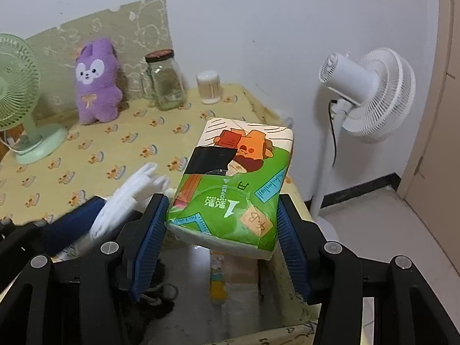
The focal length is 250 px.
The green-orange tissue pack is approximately 4.8 centimeters in width.
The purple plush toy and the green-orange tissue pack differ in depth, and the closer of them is the green-orange tissue pack.
